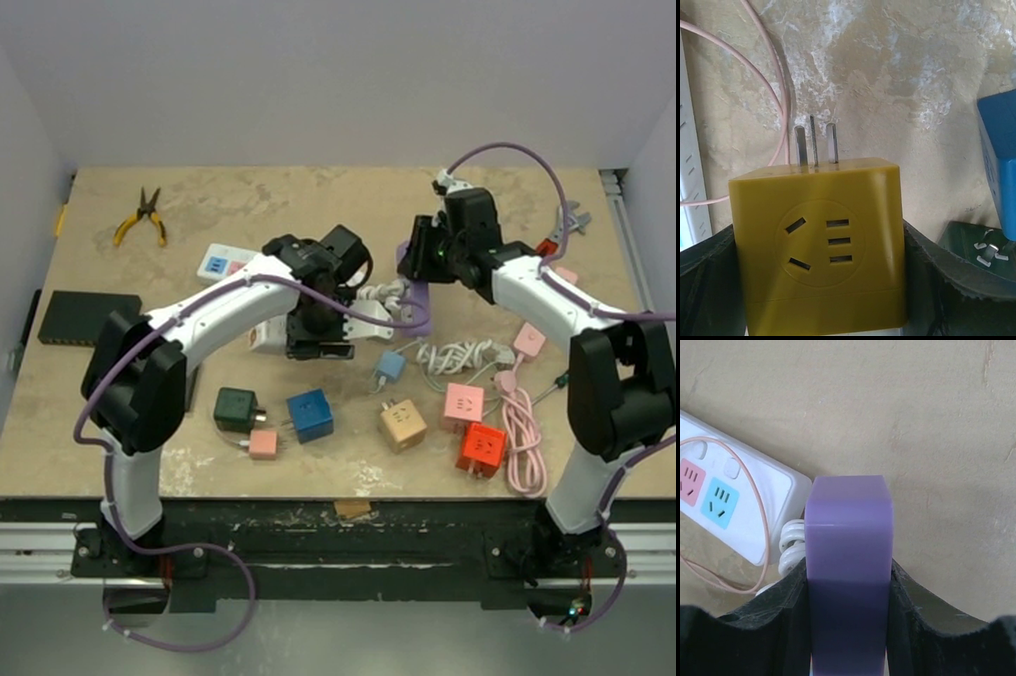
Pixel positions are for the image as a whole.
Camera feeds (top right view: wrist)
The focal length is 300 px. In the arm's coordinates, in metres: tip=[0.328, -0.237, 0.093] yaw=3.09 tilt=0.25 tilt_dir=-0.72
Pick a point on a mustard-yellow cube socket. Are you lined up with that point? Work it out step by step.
Mustard-yellow cube socket: at (819, 241)
Where the gripper would land: (853, 136)
Offset right in the image: about 0.005 m (as if seen from straight overhead; perspective puts the point's pixel left of the landing spot)
Offset up in the image: about 0.029 m (as if seen from straight overhead; perspective puts the point's pixel below the landing spot)
Image right, in the arm's axes = (cos(yaw), sin(yaw)) = (cos(3.09), sin(3.09)) = (-0.999, 0.052)
Image up, in the arm's axes = (-sin(yaw), cos(yaw)) = (-0.052, -0.999)
Move = offset right * image right + offset up * image up = 0.005 * (-0.999, 0.052) + 0.029 * (-0.052, -0.999) = (-0.007, -0.029) m
Goal = tip + move = (0.328, -0.237) + (-0.007, -0.029) = (0.321, -0.266) m
Distance to move = sqrt((-0.007)^2 + (-0.029)^2) = 0.030 m
Lined up (within 0.02 m)? 0.030 >= 0.02, so no
